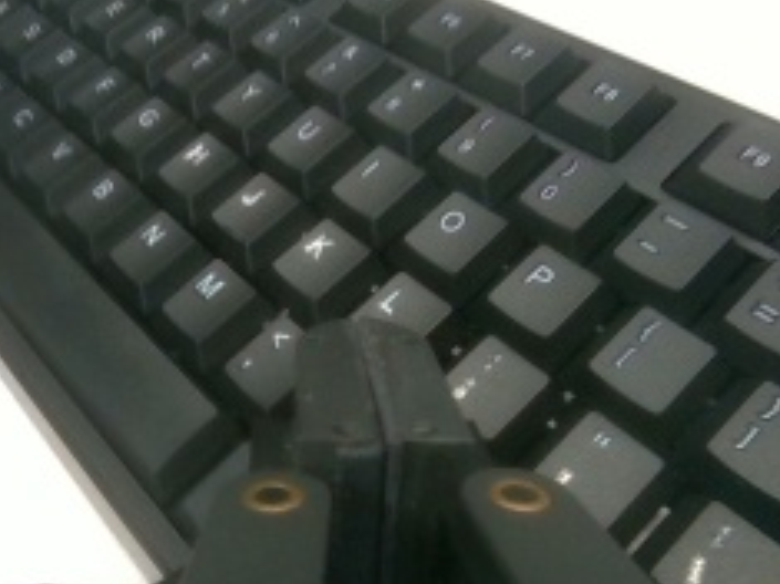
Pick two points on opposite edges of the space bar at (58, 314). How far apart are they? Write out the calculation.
Actual span ≈ 1.6 cm
Endpoints: (30, 341), (93, 282)
Span in pixels = sqrt((93 - 30)^2 + (341 - 282)^2) = 86 px
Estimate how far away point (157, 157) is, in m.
0.155
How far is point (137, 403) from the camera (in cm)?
12.4
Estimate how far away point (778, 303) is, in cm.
10.5
